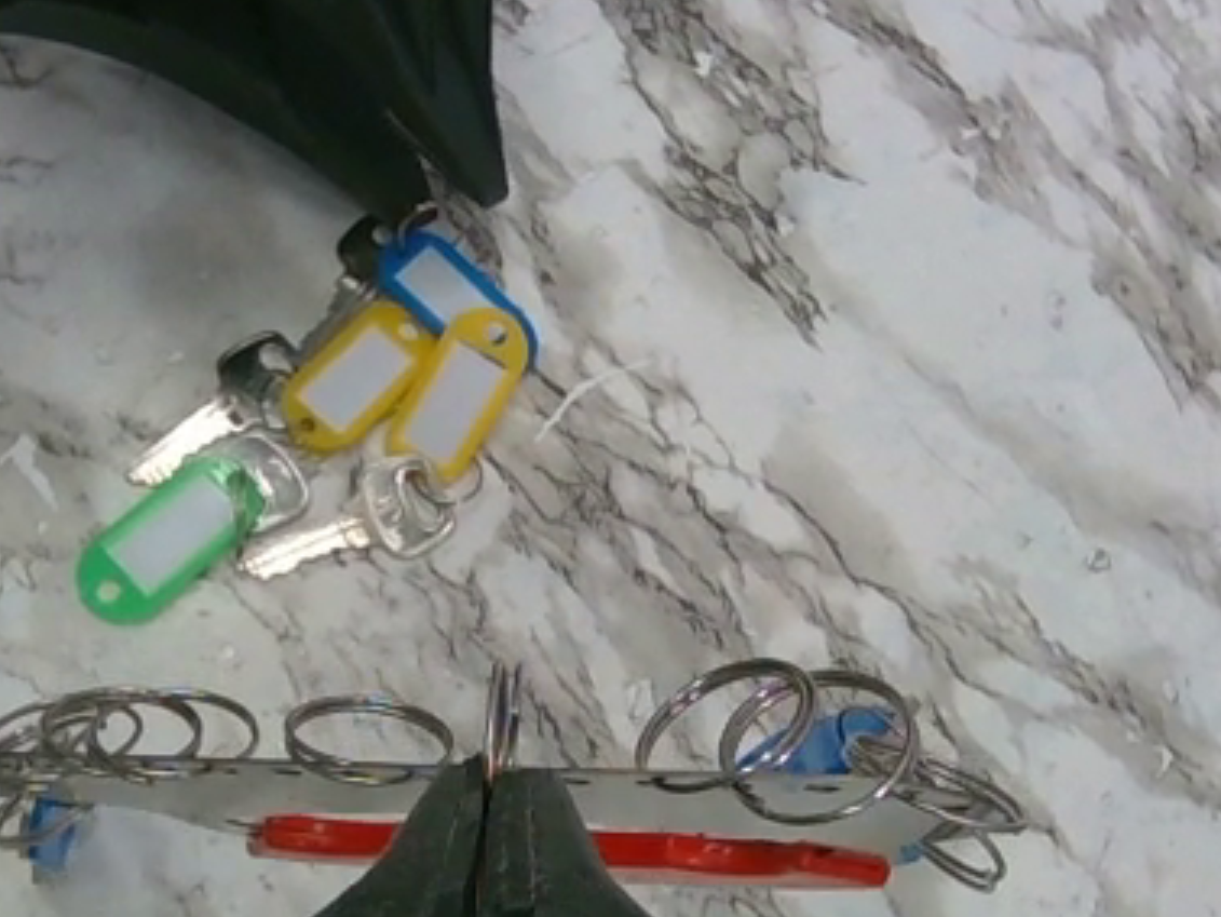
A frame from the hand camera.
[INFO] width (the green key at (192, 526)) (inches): 0.9
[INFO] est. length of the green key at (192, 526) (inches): 1.9
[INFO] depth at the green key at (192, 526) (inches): 11.8
